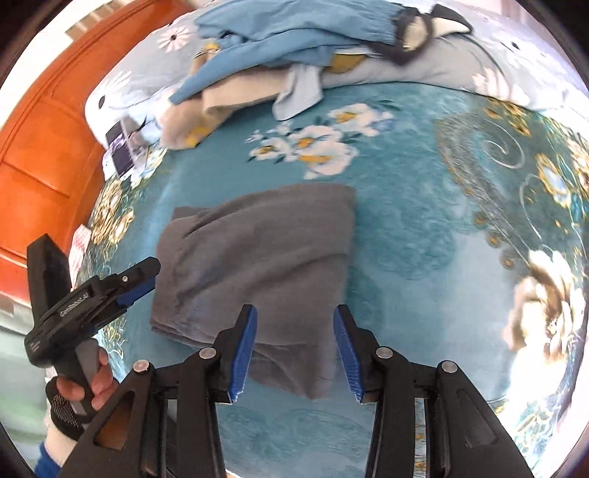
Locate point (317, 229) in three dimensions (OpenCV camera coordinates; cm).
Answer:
(1.8, -2.1, 17.7)

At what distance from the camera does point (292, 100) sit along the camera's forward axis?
1.004 ft

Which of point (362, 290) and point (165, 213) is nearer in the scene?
point (362, 290)

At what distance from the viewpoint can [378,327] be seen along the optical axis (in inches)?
7.75

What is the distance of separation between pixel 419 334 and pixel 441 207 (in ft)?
0.44

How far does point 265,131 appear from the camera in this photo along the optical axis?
1.112 feet

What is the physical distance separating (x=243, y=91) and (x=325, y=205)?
0.935 ft

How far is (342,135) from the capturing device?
0.28m

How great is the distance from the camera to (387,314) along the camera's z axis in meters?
0.20

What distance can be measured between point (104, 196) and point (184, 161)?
43.9 centimetres

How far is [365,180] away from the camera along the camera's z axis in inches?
9.73

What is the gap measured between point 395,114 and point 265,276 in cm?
28.6

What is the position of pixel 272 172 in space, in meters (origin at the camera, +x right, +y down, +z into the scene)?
(-0.032, -0.118, 0.305)

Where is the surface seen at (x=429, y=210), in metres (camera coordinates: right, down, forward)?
(0.144, -0.049, 0.209)

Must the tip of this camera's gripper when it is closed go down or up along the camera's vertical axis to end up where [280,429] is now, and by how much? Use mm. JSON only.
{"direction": "down", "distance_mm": 156}

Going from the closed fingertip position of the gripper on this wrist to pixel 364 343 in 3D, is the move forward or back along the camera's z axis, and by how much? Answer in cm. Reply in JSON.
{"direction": "back", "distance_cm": 4.7}

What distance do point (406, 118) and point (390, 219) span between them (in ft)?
0.54

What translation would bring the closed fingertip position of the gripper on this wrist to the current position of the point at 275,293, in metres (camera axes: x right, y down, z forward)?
(-0.016, -0.008, 0.045)

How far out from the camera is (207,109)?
1.001 feet

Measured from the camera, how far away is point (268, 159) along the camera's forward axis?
0.32 meters

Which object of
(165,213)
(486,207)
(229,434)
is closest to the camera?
(486,207)

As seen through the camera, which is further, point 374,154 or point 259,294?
point 374,154

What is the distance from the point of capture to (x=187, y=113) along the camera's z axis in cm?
33.9

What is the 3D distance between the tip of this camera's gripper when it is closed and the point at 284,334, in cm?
4.1

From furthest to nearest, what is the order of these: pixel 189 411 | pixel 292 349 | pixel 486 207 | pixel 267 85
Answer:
pixel 267 85, pixel 486 207, pixel 292 349, pixel 189 411

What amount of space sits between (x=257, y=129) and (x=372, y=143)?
20.5 centimetres

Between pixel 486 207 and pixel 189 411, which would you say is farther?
pixel 486 207
